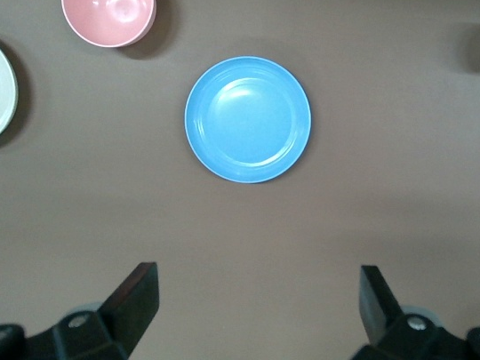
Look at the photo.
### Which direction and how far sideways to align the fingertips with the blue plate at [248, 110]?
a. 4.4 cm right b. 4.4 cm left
b

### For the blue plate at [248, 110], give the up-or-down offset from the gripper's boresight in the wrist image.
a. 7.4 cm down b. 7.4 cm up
b

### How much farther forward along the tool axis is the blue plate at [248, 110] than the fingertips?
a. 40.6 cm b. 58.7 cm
a

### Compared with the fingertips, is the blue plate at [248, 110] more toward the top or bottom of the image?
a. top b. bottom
a

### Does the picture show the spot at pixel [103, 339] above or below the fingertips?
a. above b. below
b

